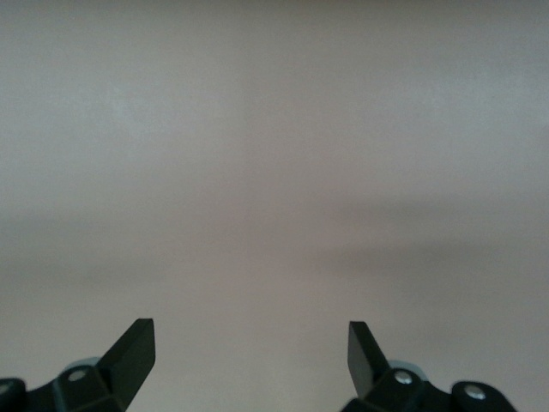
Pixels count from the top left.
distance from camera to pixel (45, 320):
22.1 inches
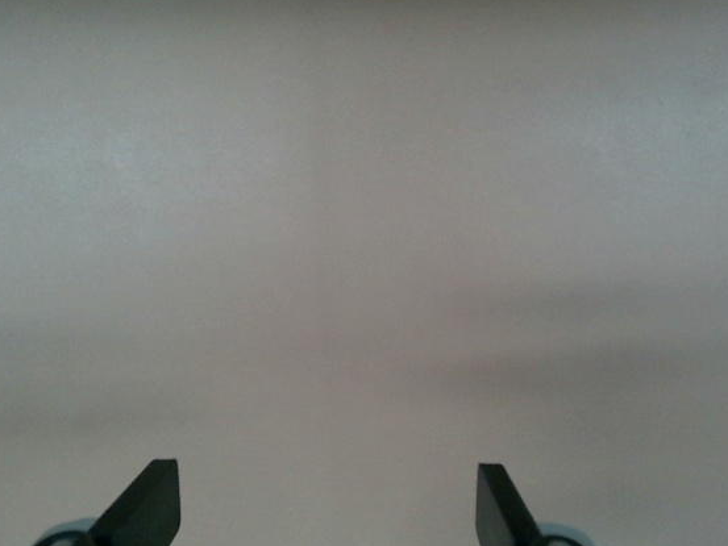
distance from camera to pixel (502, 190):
20.5 inches
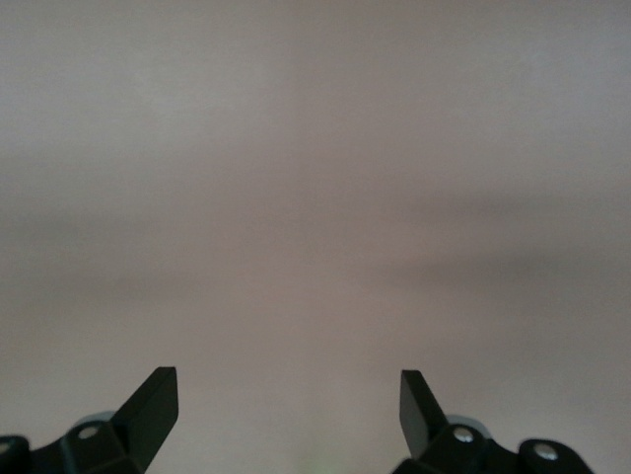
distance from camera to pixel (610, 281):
20.4 inches
